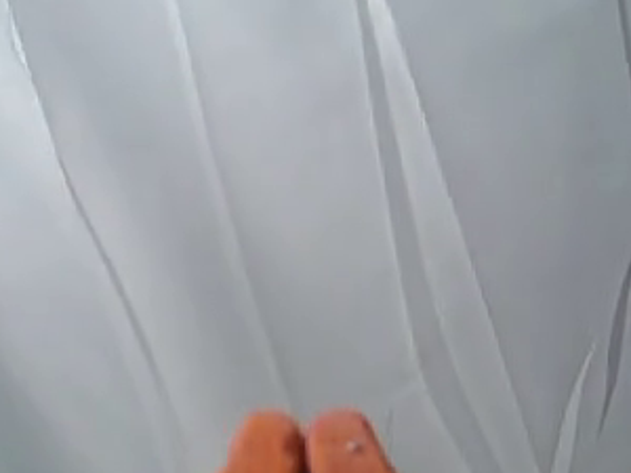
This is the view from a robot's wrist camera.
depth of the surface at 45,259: 71 cm
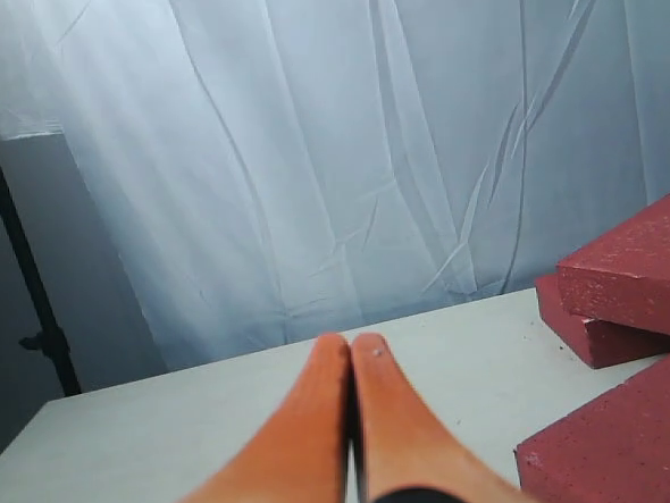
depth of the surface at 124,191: 70 cm
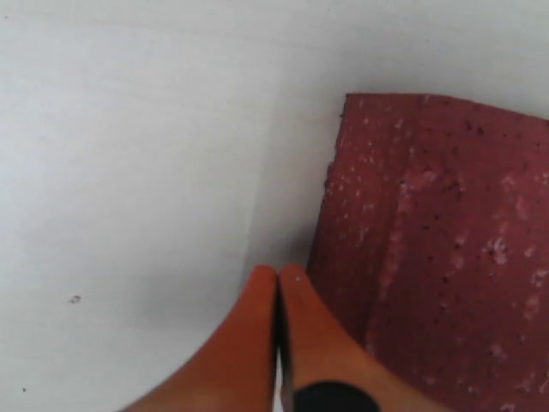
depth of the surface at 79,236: 14 cm
